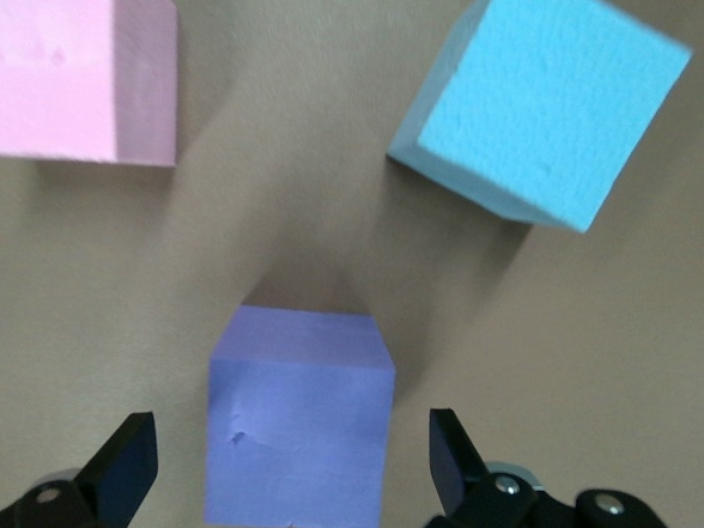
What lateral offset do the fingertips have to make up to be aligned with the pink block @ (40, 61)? Left: 7 centimetres
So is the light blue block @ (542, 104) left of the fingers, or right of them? Right
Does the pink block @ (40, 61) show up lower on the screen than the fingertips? No
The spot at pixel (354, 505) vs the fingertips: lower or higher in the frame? Lower
